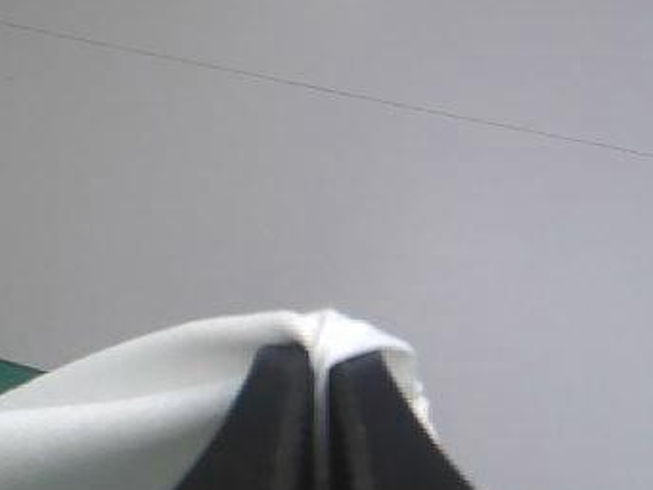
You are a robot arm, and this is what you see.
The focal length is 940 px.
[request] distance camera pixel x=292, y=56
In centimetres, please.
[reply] 247.8 centimetres
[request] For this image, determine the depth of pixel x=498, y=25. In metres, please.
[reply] 2.667 metres
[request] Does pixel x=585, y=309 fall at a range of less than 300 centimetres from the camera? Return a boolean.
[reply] true
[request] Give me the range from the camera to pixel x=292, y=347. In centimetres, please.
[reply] 12.0 centimetres
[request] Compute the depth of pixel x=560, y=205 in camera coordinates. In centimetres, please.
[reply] 205.0 centimetres
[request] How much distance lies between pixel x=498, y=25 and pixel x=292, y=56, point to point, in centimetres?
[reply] 62.5 centimetres
